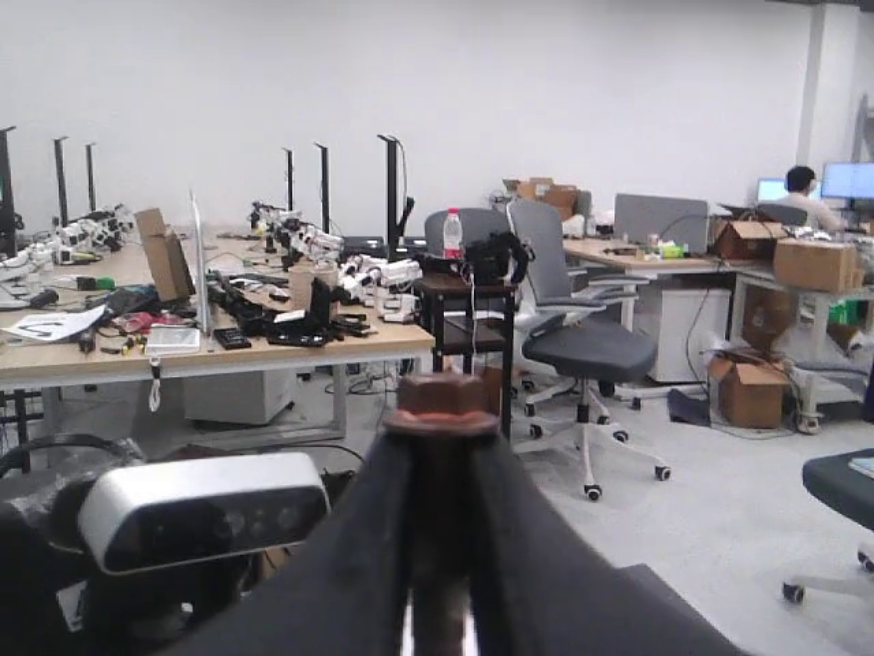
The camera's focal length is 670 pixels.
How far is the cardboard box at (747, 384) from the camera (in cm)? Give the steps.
True size: about 30.2 cm
Edges: (740, 427), (751, 361)
Size in pixels = sqrt((751 - 740)^2 + (427 - 361)^2) = 67 px
Depth = focal length * true size / size in pixels = 670 * 30.2 / 67 = 302.0 cm
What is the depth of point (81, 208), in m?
3.664
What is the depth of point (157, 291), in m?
1.994
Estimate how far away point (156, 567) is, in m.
0.202
